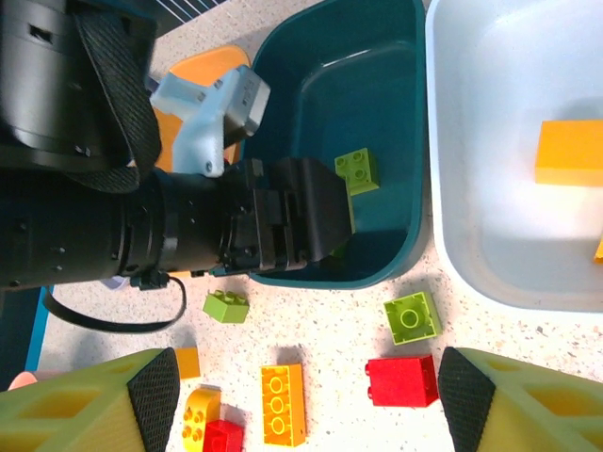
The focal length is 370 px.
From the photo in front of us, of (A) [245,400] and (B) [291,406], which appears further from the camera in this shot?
(A) [245,400]

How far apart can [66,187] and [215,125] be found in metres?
0.09

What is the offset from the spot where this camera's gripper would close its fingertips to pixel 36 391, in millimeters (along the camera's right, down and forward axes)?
(-51, -4, -25)

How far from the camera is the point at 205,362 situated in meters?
0.40

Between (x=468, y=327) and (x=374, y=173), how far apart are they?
5.55 inches

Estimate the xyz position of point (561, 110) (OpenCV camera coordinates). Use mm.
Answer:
(179, -83, 253)

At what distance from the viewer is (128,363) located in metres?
0.08

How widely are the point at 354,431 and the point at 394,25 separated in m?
0.34

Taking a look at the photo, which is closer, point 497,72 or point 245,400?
point 497,72

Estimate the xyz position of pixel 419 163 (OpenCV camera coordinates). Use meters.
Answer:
(0.075, -0.043, 0.236)

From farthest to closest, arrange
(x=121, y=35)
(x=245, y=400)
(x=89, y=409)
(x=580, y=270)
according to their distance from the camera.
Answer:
(x=245, y=400)
(x=580, y=270)
(x=121, y=35)
(x=89, y=409)

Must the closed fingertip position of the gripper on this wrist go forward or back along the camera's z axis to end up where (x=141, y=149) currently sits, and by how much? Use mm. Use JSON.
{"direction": "forward", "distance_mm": 55}

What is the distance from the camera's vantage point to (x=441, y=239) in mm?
218

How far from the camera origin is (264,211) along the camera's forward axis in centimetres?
19.1

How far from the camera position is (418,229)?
22.9 cm

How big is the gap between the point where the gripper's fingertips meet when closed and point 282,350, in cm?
26.6

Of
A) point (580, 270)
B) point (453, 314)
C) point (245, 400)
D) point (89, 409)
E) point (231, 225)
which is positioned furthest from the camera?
point (245, 400)

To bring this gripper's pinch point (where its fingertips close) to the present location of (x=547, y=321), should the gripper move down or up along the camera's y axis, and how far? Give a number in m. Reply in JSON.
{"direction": "down", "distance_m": 0.025}

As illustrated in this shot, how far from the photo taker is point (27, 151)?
12.5 cm

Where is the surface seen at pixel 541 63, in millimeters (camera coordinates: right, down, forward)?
(174, -121, 266)

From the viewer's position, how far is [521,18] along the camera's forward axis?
0.915 feet

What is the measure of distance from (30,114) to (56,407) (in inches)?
3.90

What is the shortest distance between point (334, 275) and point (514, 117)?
0.19 meters

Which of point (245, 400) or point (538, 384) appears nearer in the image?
point (538, 384)

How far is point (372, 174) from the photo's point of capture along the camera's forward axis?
31.0 centimetres

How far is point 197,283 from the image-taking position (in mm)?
430
